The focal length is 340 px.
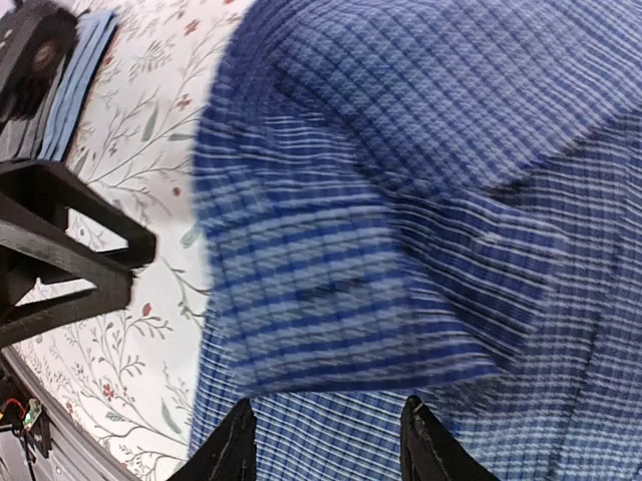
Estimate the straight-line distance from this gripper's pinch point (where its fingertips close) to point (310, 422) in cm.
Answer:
7.1

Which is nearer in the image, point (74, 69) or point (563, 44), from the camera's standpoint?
point (563, 44)

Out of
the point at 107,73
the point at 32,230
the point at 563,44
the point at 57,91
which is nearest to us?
the point at 32,230

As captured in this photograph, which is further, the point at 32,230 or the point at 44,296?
the point at 44,296

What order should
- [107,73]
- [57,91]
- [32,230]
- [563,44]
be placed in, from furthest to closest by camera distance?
1. [107,73]
2. [57,91]
3. [563,44]
4. [32,230]

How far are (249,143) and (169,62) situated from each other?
0.585 ft

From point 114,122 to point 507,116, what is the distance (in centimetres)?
30.0

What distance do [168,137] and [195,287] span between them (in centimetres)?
11.1

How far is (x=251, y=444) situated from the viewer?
0.282 feet

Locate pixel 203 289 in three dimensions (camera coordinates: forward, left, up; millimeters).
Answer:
(196, 72, -30)

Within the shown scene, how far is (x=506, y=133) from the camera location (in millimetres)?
121

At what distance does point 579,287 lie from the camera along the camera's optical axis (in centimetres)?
11.8

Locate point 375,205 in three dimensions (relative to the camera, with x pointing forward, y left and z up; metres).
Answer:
(0.124, -0.019, 0.012)

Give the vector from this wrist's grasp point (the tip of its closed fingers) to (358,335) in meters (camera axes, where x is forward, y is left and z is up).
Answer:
(0.018, -0.011, 0.020)

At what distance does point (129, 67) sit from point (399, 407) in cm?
34.6

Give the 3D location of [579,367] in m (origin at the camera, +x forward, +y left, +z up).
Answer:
(0.114, -0.113, -0.057)

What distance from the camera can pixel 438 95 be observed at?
0.14 meters

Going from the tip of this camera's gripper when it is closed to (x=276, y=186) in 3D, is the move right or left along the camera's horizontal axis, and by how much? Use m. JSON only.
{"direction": "left", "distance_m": 0.019}

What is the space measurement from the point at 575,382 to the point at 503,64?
145 millimetres

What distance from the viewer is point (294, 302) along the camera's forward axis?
0.12m

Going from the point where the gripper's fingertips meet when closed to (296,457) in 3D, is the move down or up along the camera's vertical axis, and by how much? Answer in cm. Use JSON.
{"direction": "down", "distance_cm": 6.2}

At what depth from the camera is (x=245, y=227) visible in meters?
0.12

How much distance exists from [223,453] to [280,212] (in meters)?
0.08

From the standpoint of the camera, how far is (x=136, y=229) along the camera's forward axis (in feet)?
0.49

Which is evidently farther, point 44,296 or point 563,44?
point 44,296

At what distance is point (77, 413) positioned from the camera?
24.4 centimetres

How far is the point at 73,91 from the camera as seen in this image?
0.26 meters
